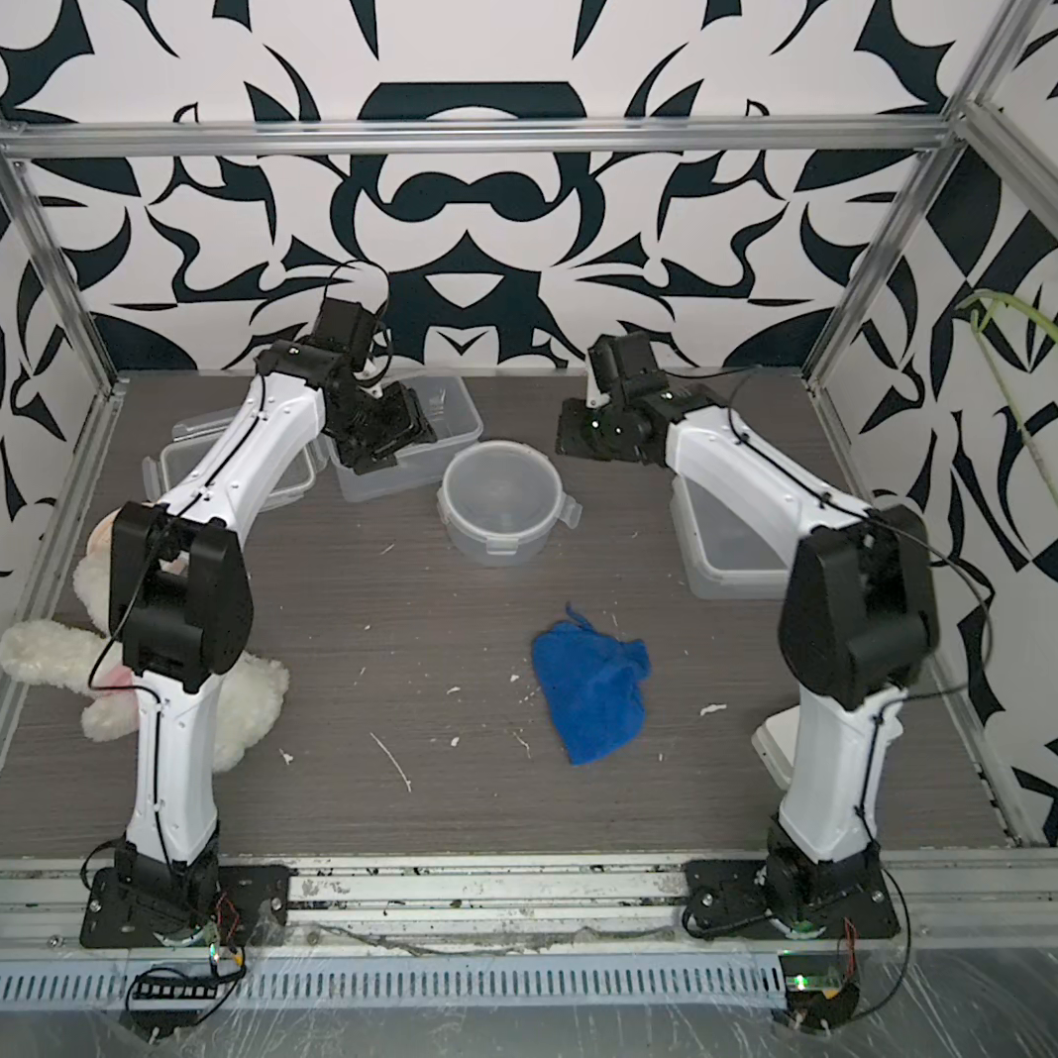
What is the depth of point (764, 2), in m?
0.84
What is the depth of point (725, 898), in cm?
75.3
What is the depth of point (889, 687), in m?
0.57
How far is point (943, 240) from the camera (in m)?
0.98
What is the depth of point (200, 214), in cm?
104.6
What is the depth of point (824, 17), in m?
0.85
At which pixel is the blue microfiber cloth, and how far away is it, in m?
(594, 679), 0.859 m
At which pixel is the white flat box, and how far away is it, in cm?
(779, 745), 80.9 cm
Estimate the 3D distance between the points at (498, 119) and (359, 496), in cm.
53.3
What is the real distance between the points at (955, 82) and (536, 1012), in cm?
113.0
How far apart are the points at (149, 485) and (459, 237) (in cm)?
56.6
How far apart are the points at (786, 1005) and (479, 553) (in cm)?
53.7
